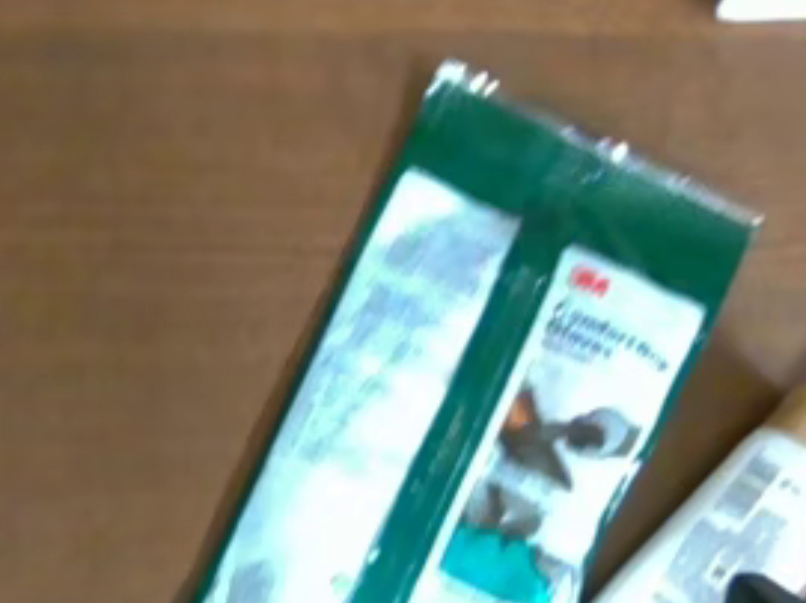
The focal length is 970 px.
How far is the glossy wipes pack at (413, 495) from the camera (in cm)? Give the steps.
Physical span ≈ 12.5 cm
Endpoints: (277, 433), (585, 574)
Span in pixels = sqrt((585 - 277)^2 + (574 - 433)^2) = 339 px
Depth = focal length * physical span / span in pixels = 970 * 12.5 / 339 = 35.8 cm
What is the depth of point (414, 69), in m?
0.393
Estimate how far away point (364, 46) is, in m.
0.391
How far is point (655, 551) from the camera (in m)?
0.368
